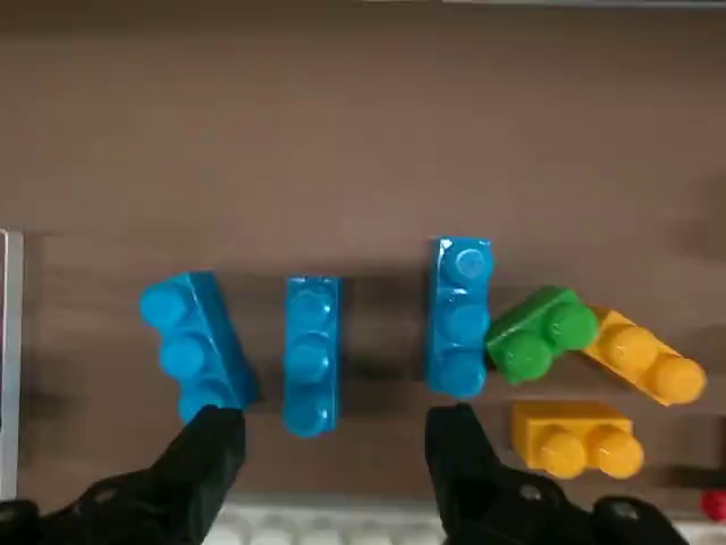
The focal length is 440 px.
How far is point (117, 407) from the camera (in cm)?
31.3
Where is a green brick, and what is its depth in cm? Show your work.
Position in the image: (539, 332)
Edge pixels: (494, 364), (583, 304)
Size in the image = √((583 − 494)² + (364 − 304)²) = 107 px
Actual size ≈ 6.2 cm
Depth = focal length × actual size / size in the image = 440 × 6.2 / 107 = 25.5 cm
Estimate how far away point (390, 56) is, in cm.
30.1
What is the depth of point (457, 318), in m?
0.248
